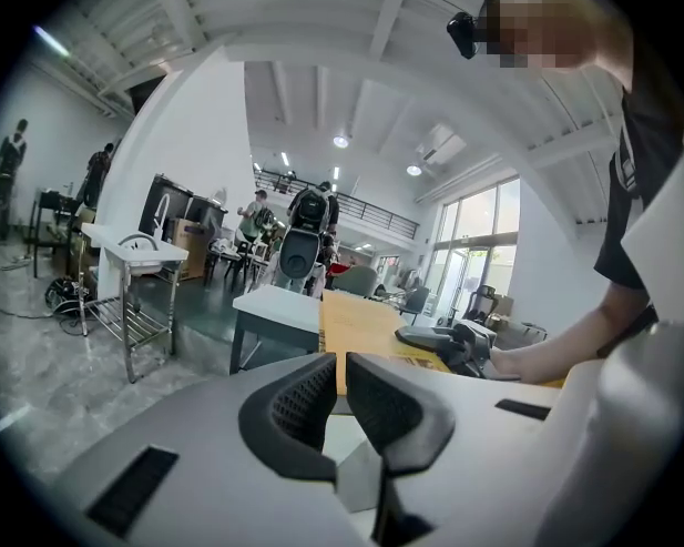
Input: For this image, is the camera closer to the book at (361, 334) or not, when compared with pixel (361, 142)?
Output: yep
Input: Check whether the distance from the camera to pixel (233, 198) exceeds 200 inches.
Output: nope
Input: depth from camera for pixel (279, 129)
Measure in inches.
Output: 213.3 inches
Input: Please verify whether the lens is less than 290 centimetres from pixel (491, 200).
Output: nope
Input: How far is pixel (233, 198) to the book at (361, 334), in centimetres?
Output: 451.7 centimetres
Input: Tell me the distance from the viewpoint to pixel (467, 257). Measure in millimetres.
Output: 4325 millimetres
